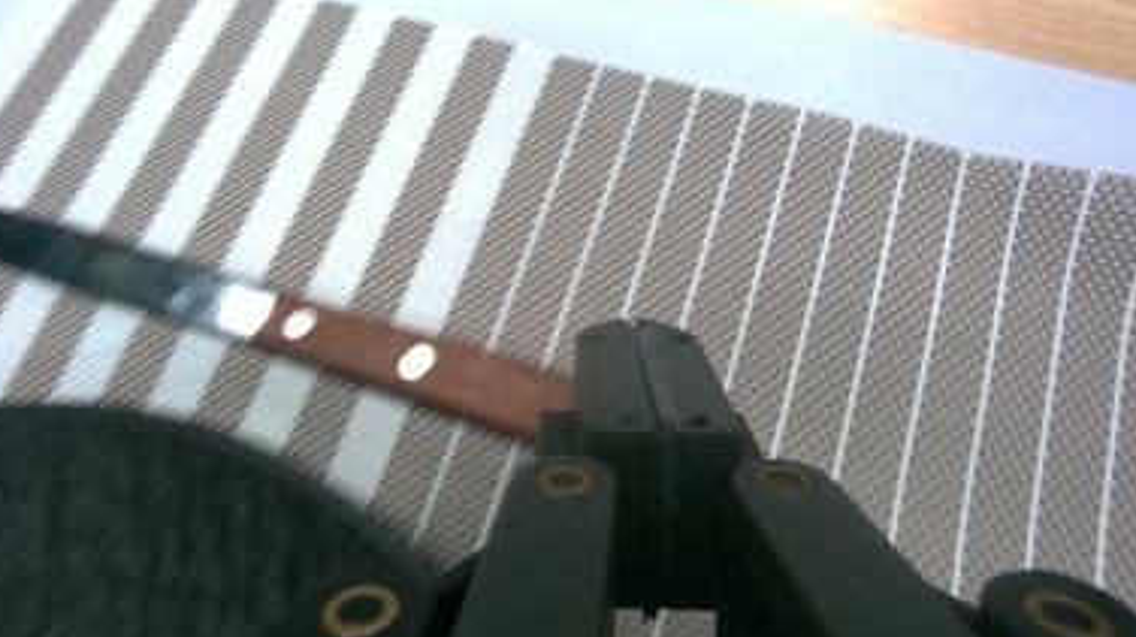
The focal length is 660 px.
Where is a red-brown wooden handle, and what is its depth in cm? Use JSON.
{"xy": [478, 387], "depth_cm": 13.2}
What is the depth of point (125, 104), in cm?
17.2
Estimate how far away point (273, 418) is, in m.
0.145
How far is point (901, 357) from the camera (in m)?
0.143
